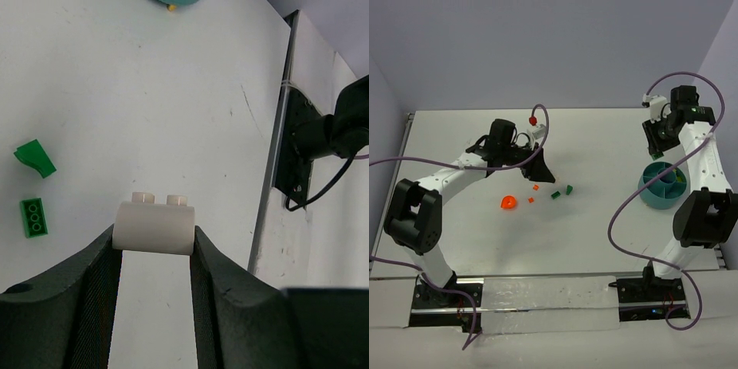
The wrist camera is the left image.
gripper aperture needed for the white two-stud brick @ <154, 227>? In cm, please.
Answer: Looks like 2 centimetres.
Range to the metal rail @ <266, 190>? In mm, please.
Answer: 463 millimetres from the camera.
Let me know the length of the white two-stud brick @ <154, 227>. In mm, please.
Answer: I'd put the white two-stud brick @ <154, 227> at 31 millimetres.
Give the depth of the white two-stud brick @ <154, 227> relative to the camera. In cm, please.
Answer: About 12 centimetres.
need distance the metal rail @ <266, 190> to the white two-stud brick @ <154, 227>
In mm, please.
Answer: Looks like 375 millimetres.
